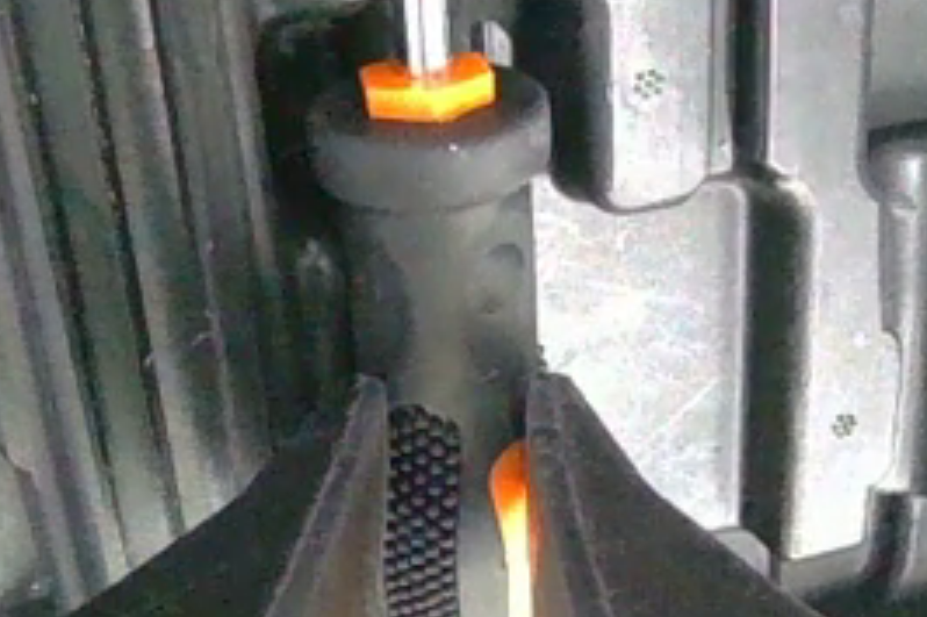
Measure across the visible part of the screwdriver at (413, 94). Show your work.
Real span ≈ 2.2 cm
Edges: (325, 94), (541, 94)
Span in pixels = 541 - 325 = 216 px
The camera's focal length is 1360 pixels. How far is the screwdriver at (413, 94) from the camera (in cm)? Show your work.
Depth = focal length · real span / span in pixels = 1360 · 2.2 / 216 = 13.9 cm
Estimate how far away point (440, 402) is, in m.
0.144
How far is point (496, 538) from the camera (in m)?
0.152
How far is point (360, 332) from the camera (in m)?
0.144
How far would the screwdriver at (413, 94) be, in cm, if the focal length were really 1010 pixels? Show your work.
Depth = focal length · real span / span in pixels = 1010 · 2.2 / 216 = 10.3 cm
